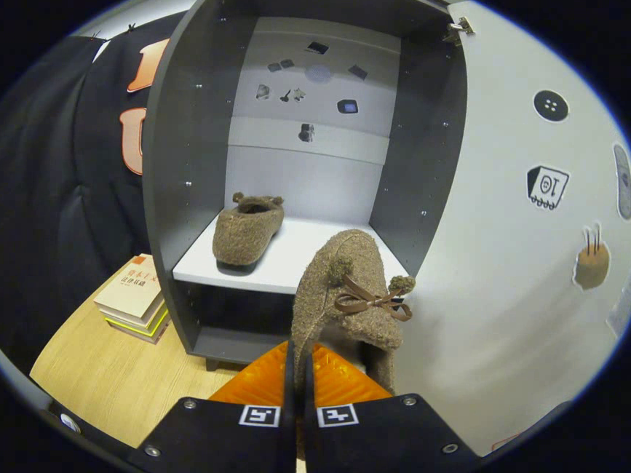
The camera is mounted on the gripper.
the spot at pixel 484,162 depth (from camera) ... 0.227 meters.
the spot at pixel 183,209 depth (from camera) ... 0.300 meters.
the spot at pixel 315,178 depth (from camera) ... 0.521 meters.
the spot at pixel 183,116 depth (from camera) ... 0.235 meters.
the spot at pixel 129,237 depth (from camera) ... 0.687 meters.
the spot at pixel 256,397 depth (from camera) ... 0.078 meters.
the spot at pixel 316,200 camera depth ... 0.545 meters.
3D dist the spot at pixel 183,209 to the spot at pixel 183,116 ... 0.150 meters.
